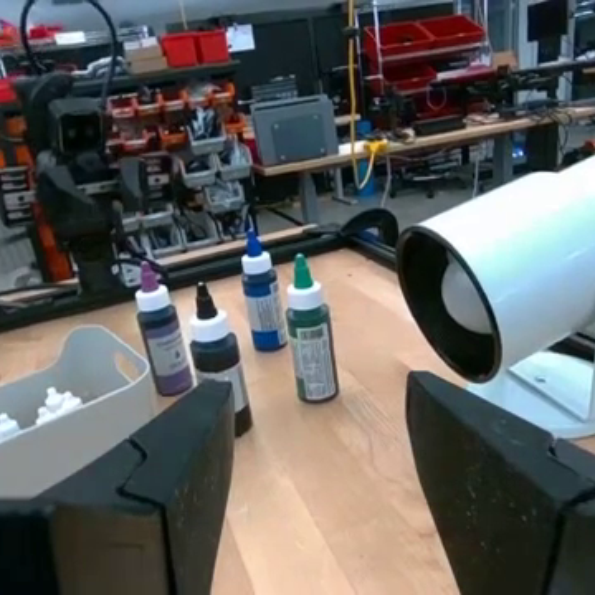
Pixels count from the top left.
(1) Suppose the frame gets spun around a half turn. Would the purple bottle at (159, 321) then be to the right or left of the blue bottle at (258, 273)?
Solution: right
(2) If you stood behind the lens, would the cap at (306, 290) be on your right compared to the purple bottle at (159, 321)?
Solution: yes
